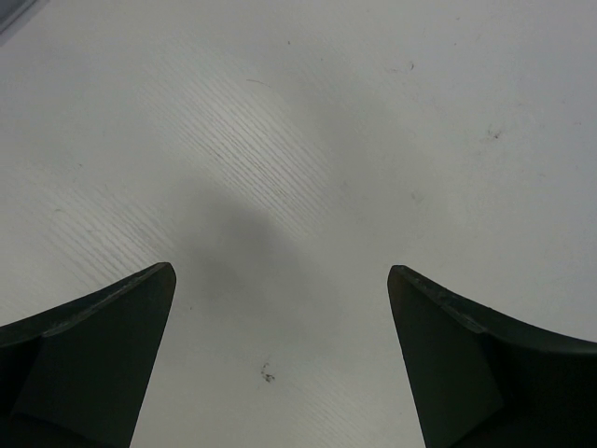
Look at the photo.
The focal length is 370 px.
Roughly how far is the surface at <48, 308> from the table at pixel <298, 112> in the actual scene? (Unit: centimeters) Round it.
Close to 22 cm.

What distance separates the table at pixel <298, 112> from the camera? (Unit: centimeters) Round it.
About 27 cm.

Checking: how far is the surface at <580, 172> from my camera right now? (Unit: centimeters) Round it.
Its depth is about 33 cm.

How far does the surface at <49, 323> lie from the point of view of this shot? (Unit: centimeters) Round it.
It's roughly 8 cm from the lens.

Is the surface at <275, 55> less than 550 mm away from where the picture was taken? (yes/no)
yes

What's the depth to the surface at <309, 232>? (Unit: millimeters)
Somewhere near 279 mm.

